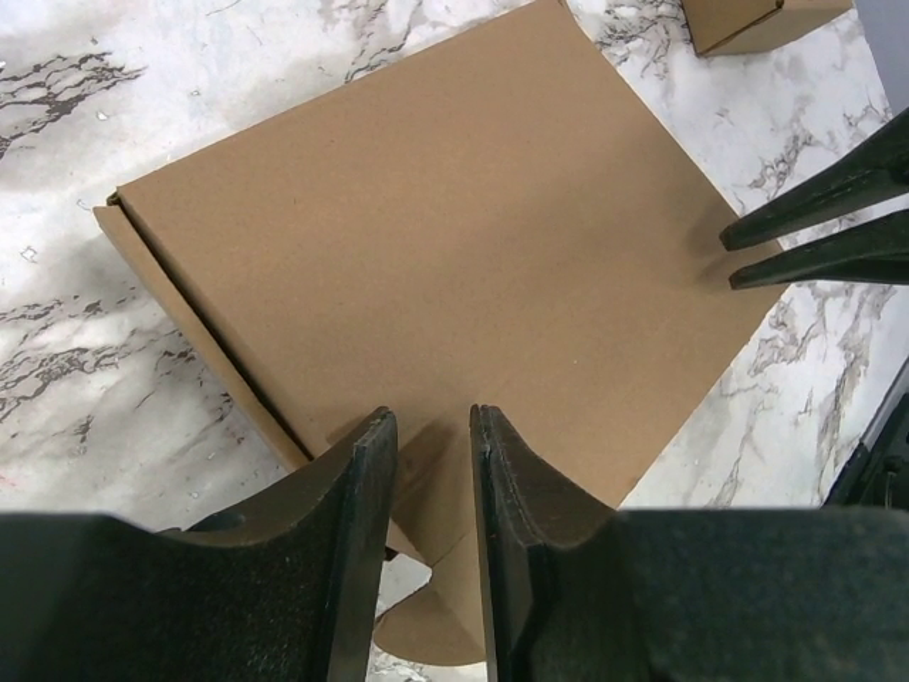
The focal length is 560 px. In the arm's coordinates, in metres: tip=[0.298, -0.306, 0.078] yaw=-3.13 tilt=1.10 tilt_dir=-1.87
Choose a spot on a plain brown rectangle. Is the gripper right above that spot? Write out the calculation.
Plain brown rectangle: pixel (426, 242)
Spot straight below the gripper: (419, 418)
Error right in the image ≈ 0.007 m
Error up in the image ≈ 0.055 m
Image right, in the arm's axes = (cos(yaw), sin(yaw)) = (cos(-3.13), sin(-3.13)) = (-1.000, -0.012)
Image up, in the arm's axes = (-sin(yaw), cos(yaw)) = (0.012, -1.000)
Move = error right * image right + error up * image up = 0.007 * (-1.000, -0.012) + 0.055 * (0.012, -1.000) = (-0.006, -0.055) m
Goal = tip + move = (0.298, -0.306) + (-0.006, -0.055) = (0.292, -0.361) m
Distance to move = sqrt((-0.006)^2 + (-0.055)^2) = 0.055 m
Lined up (within 0.02 m)? 0.055 >= 0.02, so no
